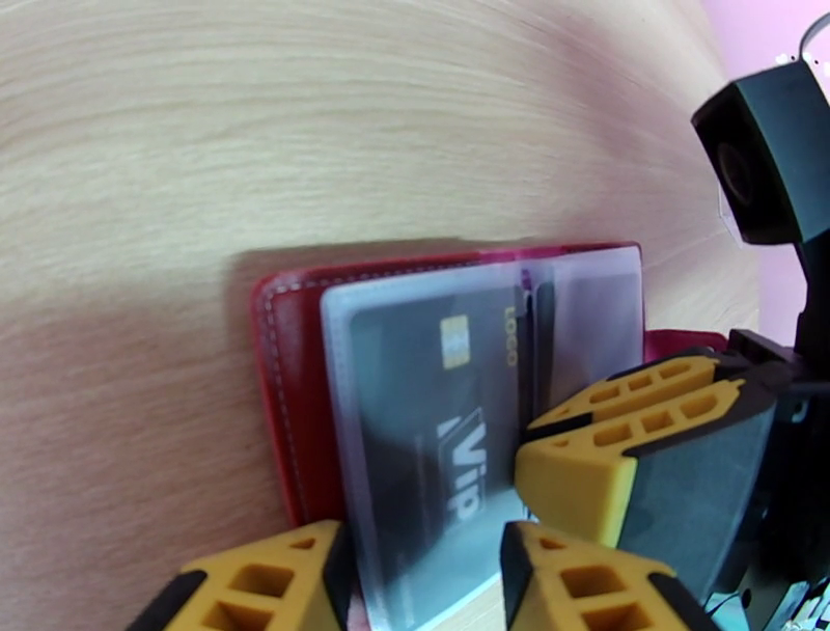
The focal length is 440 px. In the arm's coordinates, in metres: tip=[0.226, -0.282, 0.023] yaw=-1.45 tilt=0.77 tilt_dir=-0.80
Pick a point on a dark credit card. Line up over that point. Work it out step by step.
Dark credit card: at (436, 415)
Going straight down, the gripper lands at: (410, 526)
Offset right in the picture ≈ 0.007 m
Offset up in the picture ≈ 0.027 m
Picture right, in the arm's axes = (cos(yaw), sin(yaw)) = (cos(-1.45), sin(-1.45)) = (0.121, -0.993)
Picture up, in the arm's axes = (-sin(yaw), cos(yaw)) = (0.993, 0.121)
Move = offset right · picture right + offset up · picture up = 0.007 · (0.121, -0.993) + 0.027 · (0.993, 0.121) = (0.028, -0.004) m
Goal = tip + move = (0.226, -0.282) + (0.028, -0.004) = (0.254, -0.286) m
Length of the move = √(0.028² + (-0.004)²) = 0.028 m
Already lined up (within 0.02 m)? 0.028 ≥ 0.02, so no
